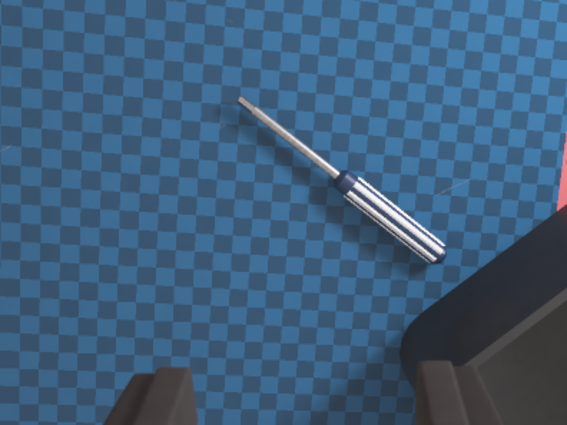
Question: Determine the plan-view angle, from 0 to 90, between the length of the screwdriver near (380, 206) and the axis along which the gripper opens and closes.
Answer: 40 degrees.

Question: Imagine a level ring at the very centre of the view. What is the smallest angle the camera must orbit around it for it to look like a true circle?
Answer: 7 degrees.

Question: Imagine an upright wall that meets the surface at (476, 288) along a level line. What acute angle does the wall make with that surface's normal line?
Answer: 90 degrees.

